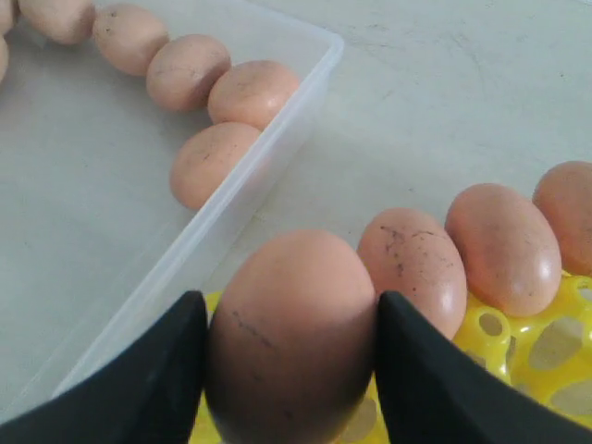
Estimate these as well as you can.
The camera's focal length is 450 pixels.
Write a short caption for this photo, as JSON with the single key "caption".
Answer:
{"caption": "A gripper holds a brown egg above a yellow holder, beside a white plastic bin with more eggs."}
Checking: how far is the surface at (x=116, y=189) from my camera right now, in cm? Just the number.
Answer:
26.6
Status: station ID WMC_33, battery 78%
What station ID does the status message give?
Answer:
The station ID is WMC_33.
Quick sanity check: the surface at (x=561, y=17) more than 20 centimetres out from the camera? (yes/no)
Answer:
yes
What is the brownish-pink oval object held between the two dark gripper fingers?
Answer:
An egg
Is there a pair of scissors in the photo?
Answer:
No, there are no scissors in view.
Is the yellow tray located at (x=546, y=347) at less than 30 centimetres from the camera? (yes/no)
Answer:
yes
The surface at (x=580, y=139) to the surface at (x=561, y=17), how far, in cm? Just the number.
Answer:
14.2
